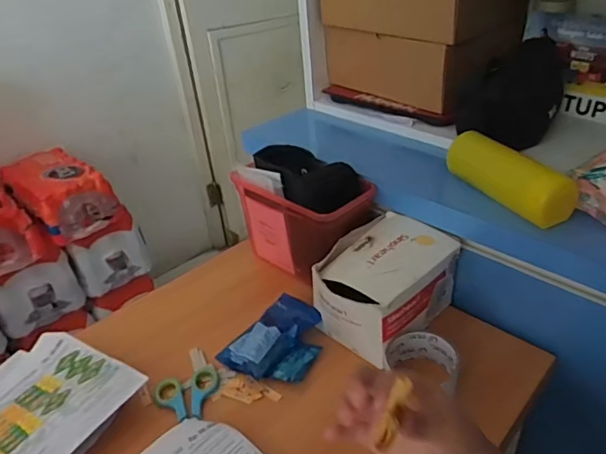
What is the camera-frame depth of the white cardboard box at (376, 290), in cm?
62.4
